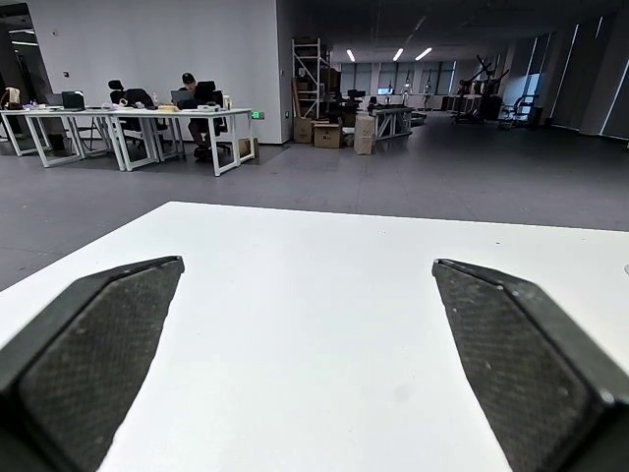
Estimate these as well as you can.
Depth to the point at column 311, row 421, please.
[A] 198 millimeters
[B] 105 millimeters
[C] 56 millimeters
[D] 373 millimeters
[A]
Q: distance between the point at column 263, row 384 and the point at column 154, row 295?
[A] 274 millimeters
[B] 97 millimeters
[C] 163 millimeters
[C]
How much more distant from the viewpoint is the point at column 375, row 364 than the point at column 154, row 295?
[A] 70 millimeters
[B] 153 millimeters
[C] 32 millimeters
[B]
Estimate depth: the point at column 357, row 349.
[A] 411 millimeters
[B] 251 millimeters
[B]
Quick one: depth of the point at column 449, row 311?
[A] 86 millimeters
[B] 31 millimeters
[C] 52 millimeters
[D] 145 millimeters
[A]
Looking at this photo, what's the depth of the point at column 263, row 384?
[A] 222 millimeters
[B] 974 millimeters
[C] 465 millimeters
[A]
